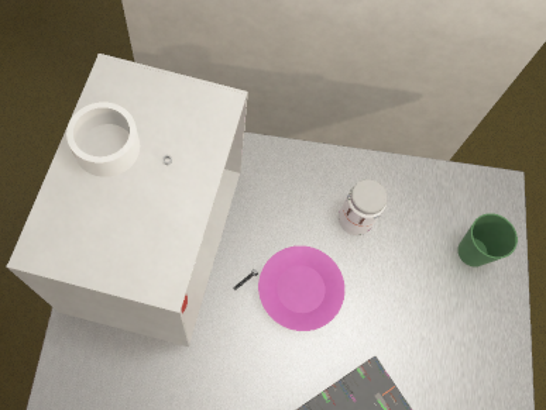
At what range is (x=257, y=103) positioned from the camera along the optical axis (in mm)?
1655

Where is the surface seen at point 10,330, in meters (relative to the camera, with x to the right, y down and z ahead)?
(-0.793, 0.378, 1.896)

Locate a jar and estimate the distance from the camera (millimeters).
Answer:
(363, 207), 1088 millimeters

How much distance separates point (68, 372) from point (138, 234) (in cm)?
36.5

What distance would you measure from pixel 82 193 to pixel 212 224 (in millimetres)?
350

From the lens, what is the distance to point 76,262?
2.739ft

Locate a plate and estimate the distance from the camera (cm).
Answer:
(301, 288), 115.3 cm

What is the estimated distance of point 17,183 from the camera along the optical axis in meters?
2.06

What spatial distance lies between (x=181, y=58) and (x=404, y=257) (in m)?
0.72

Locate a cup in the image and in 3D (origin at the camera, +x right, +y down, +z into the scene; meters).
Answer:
[488, 240], at (0.412, 0.067, 1.197)

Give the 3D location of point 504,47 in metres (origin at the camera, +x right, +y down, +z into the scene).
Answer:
(0.491, -0.336, 1.322)

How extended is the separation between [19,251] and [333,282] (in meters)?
0.56

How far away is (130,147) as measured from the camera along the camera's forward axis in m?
0.85

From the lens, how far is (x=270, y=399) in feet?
3.55

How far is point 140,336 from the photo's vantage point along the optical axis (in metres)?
1.10

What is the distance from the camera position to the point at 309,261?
116.8 centimetres

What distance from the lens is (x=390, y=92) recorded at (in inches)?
60.32
